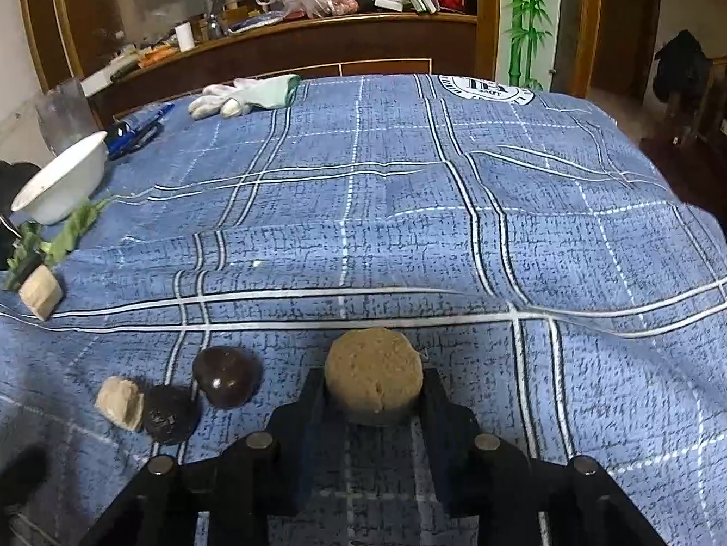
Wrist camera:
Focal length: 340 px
If the hand sits mid-frame, which side of it, left or right, has more room to spare because of the round white emblem? -> Left.
From the viewpoint of someone looking out from the camera, is the round white emblem on their left or right? -> Right.
